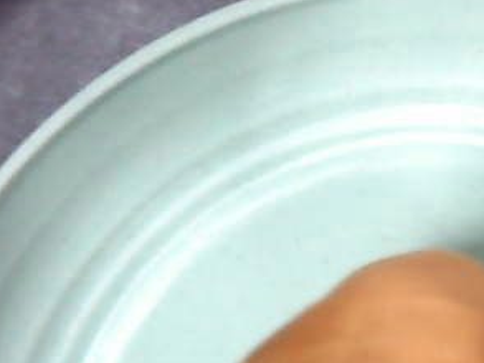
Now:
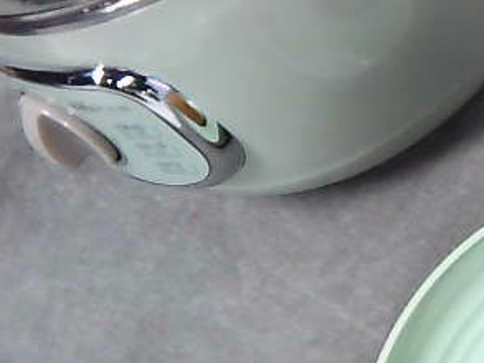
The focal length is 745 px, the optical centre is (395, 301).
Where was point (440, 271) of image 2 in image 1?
out of view
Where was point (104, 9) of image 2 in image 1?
out of view
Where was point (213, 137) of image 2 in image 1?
out of view
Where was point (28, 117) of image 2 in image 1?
out of view
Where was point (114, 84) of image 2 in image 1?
out of view
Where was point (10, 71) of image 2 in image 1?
out of view
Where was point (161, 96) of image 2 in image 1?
out of view
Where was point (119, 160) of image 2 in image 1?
out of view
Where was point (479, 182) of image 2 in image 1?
[39, 70]
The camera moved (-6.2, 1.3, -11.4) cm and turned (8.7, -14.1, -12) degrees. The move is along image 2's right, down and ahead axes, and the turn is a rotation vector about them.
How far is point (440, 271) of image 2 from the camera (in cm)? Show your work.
Match in image 1: out of view, so can't triangulate
Depth ≈ 26.9 cm
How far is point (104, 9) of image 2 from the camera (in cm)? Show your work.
Match in image 1: out of view, so can't triangulate
Depth ≈ 21.7 cm
